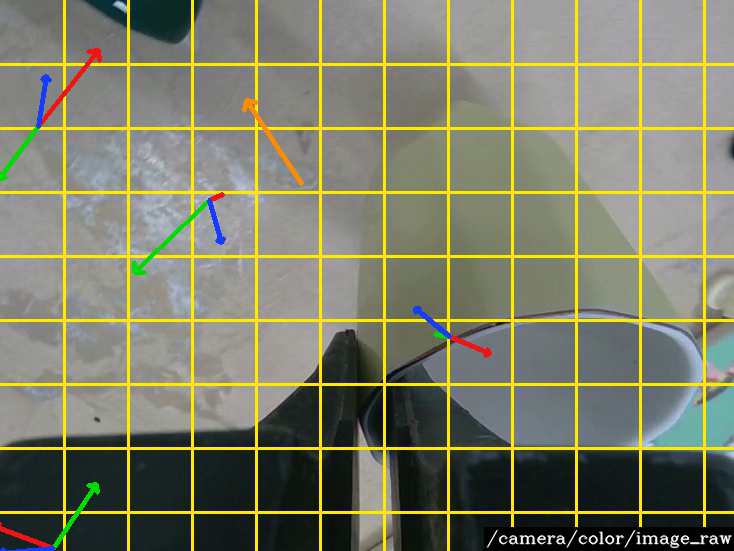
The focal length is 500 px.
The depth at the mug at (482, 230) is 11.5 cm.
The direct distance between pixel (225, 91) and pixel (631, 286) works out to 17.3 cm.
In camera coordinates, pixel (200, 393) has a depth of 29.1 cm.
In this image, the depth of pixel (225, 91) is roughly 20.9 cm.
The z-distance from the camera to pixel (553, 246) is 11.0 cm.
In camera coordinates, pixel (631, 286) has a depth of 11.0 cm.
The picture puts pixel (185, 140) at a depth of 21.7 cm.
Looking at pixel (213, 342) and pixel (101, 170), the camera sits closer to pixel (101, 170).
